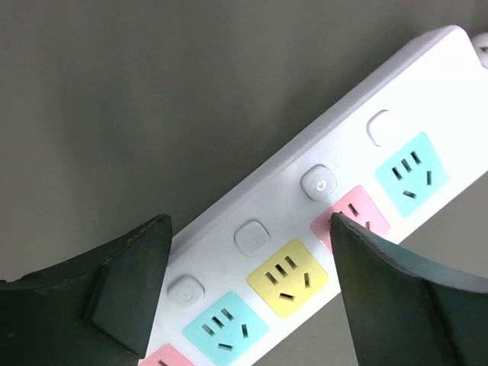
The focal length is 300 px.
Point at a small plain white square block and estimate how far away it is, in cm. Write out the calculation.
Location: (252, 238)
Endpoints: (242, 225), (261, 250)
Size in pixels = √((261 - 242)² + (250 - 225)²) = 31 px
Real size ≈ 1.5 cm
Distance = focal length × real size / size in pixels = 300 × 1.5 / 31 = 14.5 cm
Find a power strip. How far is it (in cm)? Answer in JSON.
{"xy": [400, 145], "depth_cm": 13.8}
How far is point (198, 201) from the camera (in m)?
0.16
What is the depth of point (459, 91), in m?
0.14
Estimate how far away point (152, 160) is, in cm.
14.9
